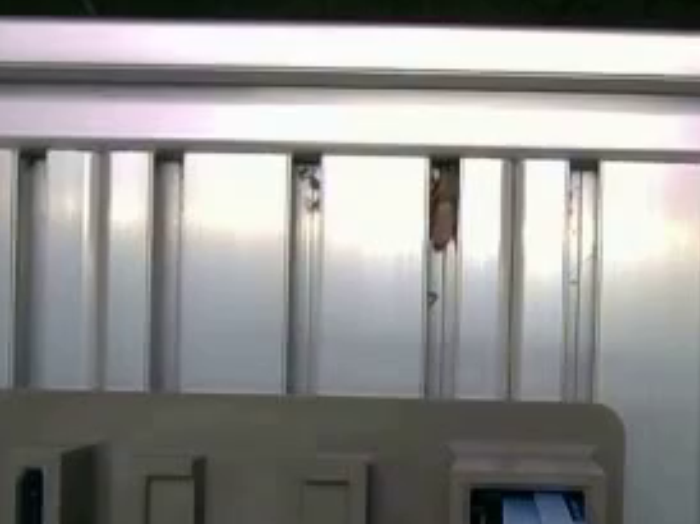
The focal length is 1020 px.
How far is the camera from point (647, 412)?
0.927ft

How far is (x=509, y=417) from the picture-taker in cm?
28.0

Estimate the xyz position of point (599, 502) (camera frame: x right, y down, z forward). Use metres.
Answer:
(0.062, 0.060, 0.246)

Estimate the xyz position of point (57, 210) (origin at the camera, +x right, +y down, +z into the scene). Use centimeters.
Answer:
(-8.4, -1.4, 31.1)

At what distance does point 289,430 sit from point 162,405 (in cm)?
3.7

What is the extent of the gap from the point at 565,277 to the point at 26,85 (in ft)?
0.55

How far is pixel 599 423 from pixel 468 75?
106 mm

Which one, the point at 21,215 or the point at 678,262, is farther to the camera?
the point at 21,215

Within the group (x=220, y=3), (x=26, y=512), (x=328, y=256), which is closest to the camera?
(x=26, y=512)

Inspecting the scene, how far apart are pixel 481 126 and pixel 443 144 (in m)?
0.01

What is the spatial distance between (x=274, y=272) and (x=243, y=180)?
0.03 metres

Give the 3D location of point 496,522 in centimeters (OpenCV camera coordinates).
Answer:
(3.5, 6.3, 23.8)

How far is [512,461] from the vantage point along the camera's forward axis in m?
0.26

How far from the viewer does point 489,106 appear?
29.6cm

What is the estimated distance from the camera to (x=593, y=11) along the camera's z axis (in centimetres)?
111.8

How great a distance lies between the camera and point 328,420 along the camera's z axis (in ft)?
0.94

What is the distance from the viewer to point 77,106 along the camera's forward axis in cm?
31.3

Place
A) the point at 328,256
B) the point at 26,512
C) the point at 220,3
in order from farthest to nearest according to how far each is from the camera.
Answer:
the point at 220,3 → the point at 328,256 → the point at 26,512

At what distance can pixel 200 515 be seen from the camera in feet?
0.94

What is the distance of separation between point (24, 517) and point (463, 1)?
0.96m

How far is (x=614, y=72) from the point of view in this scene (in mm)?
289

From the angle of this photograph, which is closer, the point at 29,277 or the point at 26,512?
the point at 26,512

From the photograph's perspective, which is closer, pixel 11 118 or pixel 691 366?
pixel 691 366
